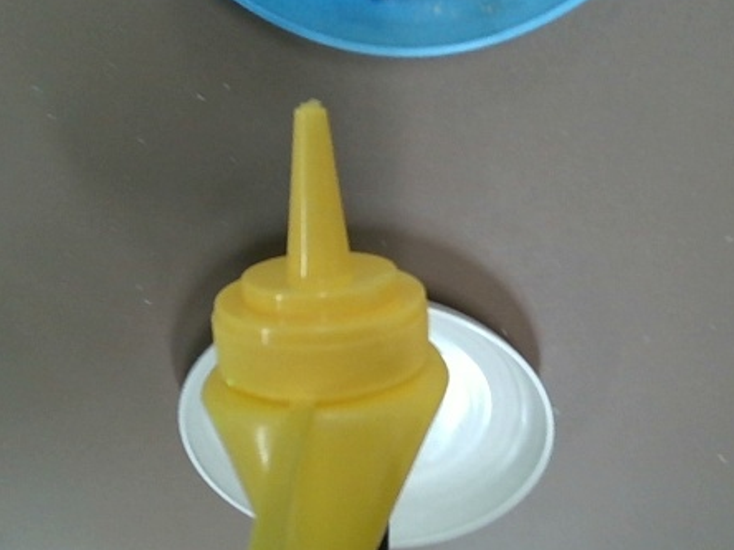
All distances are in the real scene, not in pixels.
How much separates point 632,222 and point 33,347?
0.310 meters

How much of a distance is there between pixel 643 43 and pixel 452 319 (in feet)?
0.458

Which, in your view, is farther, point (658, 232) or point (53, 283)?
point (53, 283)

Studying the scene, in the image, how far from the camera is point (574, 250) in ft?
0.980

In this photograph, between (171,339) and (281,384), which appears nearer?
(281,384)

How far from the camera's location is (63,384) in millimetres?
360

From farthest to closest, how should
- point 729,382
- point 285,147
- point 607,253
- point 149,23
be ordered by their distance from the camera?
point 729,382 → point 607,253 → point 285,147 → point 149,23

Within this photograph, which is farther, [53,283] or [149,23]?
[53,283]

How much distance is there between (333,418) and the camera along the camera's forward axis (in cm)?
10.7

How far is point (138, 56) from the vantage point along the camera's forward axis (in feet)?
0.824

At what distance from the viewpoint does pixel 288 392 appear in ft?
0.349

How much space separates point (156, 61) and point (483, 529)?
1.194 feet

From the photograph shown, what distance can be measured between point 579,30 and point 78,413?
0.331 m

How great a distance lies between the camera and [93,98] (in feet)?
0.858

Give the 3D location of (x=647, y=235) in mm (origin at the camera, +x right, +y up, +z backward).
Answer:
(130, 18, -293)

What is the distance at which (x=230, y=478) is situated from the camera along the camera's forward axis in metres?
0.377

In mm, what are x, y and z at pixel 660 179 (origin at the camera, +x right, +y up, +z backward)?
(128, 42, -276)

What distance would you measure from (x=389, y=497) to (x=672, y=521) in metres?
0.405

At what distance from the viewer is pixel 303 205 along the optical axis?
0.382 feet

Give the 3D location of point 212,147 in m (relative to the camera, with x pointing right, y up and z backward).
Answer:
(-0.065, 0.053, -0.273)

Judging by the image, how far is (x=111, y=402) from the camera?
1.207 ft

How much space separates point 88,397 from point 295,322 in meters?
0.306

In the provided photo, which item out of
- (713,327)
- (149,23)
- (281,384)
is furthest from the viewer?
(713,327)
